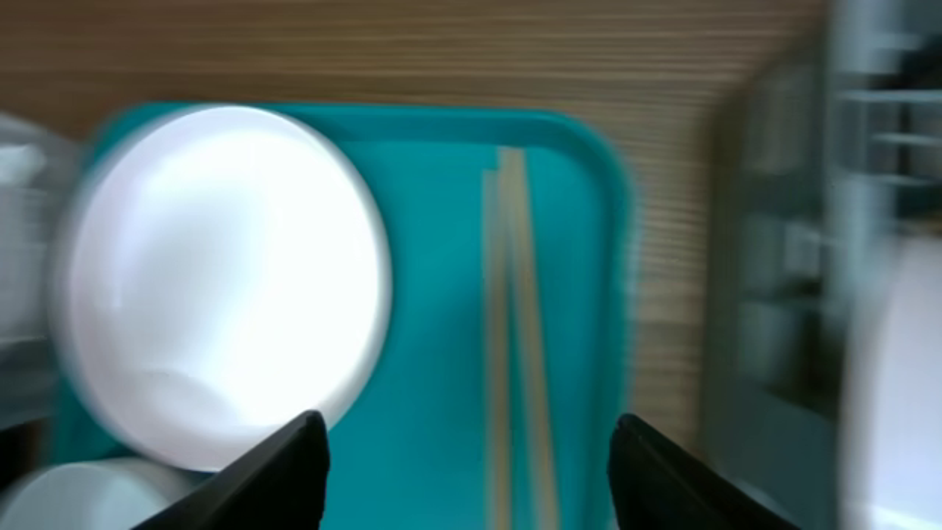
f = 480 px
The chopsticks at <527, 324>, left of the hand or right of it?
right
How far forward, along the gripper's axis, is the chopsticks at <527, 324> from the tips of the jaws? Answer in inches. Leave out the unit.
5.3
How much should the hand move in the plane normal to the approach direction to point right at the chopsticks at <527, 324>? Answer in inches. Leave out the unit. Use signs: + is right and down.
(1.2, 2.2)
